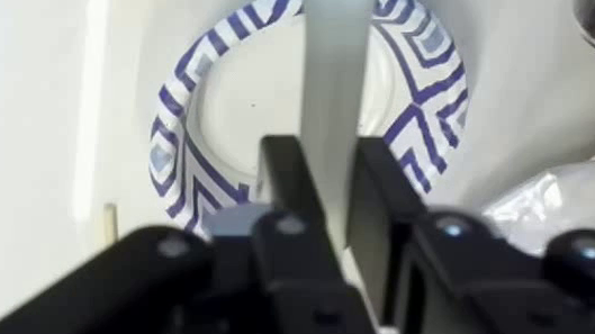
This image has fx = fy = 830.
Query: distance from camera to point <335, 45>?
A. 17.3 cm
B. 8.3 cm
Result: A. 17.3 cm
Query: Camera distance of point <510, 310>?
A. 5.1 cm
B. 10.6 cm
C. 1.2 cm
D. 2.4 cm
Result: B. 10.6 cm
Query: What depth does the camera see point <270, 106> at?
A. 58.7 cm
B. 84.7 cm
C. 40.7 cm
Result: C. 40.7 cm
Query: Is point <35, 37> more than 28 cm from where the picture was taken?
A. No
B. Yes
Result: B. Yes
